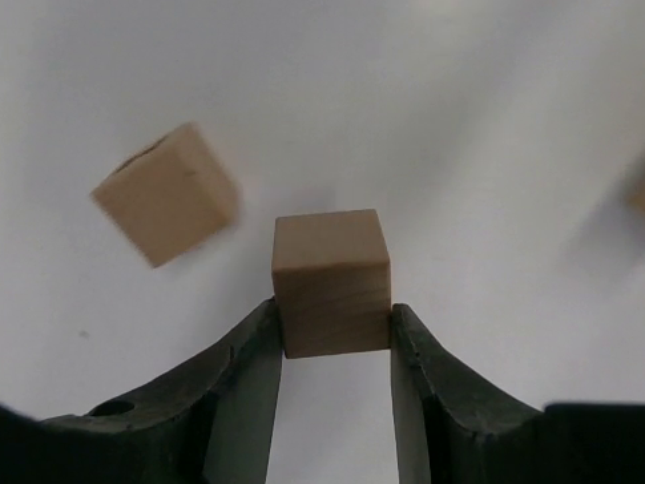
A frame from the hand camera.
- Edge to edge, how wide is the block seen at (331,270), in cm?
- 3.0 centimetres
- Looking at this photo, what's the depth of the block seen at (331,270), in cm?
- 13.3 centimetres
